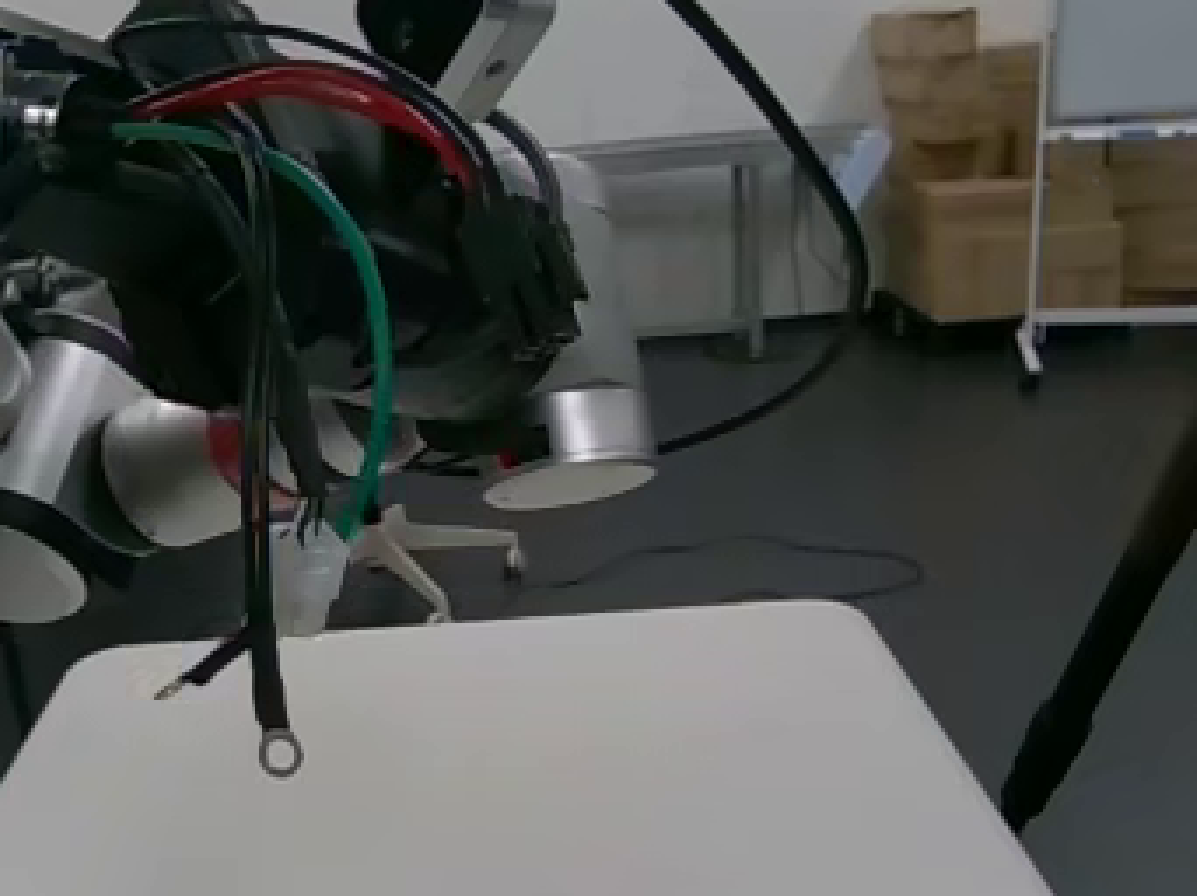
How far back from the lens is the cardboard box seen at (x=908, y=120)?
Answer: 4972 mm
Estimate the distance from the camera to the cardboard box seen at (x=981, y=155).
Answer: 4969 mm
